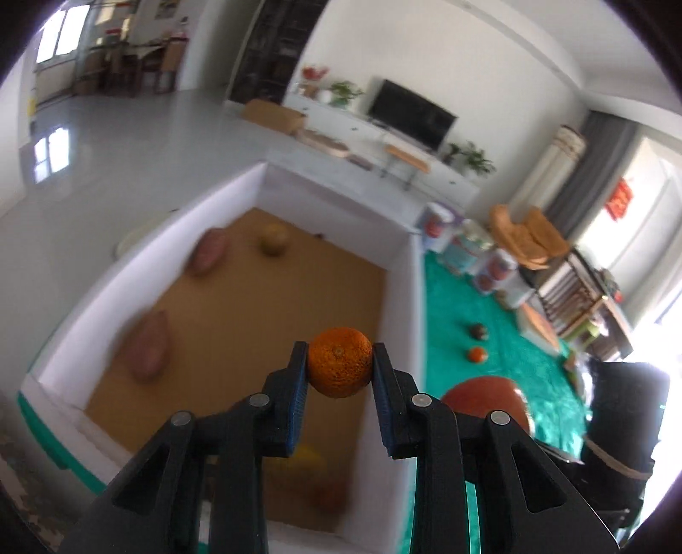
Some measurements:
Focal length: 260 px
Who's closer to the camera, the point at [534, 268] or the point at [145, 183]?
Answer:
point at [145, 183]
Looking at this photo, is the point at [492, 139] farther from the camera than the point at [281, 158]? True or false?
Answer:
true
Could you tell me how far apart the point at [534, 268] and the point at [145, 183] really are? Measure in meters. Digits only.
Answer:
2.72
